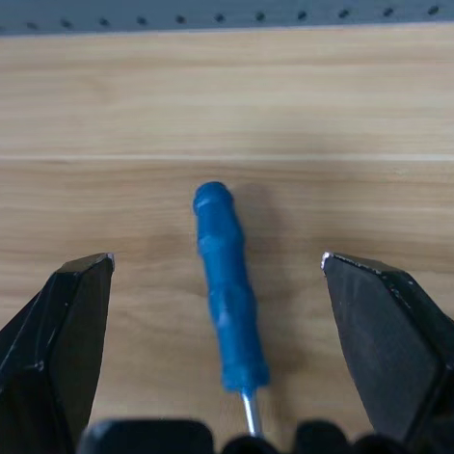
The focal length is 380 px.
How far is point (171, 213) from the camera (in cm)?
16.3
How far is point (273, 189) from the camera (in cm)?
16.3
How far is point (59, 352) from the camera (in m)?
0.065
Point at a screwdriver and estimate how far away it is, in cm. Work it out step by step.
Pixel: (229, 300)
Endpoints: (210, 314), (257, 305)
Apparent size = √((257 − 210)² + (314 − 305)²) = 48 px
Physical size ≈ 1.7 cm
Depth = focal length × physical size / apparent size = 380 × 1.7 / 48 = 13.5 cm
